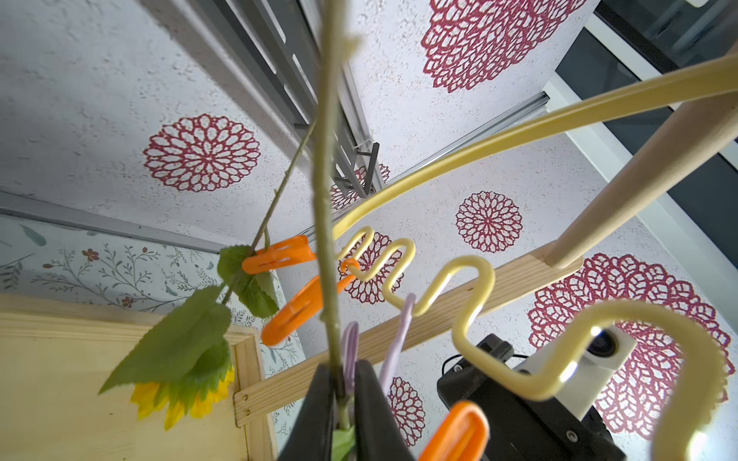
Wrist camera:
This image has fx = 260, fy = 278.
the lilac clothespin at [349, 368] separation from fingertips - 2.7cm
